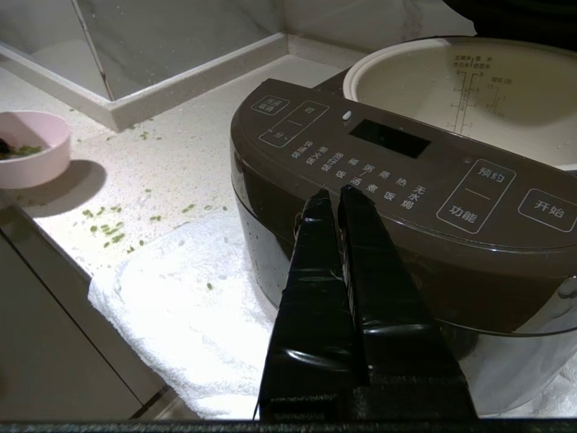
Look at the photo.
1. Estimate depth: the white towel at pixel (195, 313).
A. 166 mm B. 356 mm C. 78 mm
B
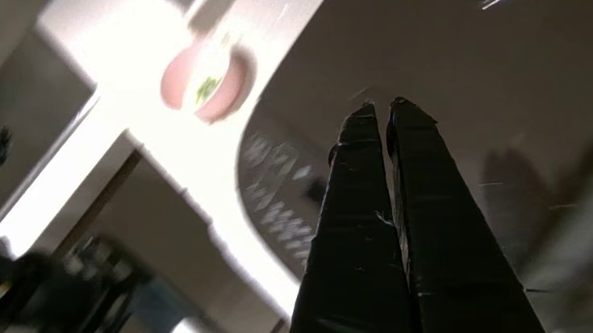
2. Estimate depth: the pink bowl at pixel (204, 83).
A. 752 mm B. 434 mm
A
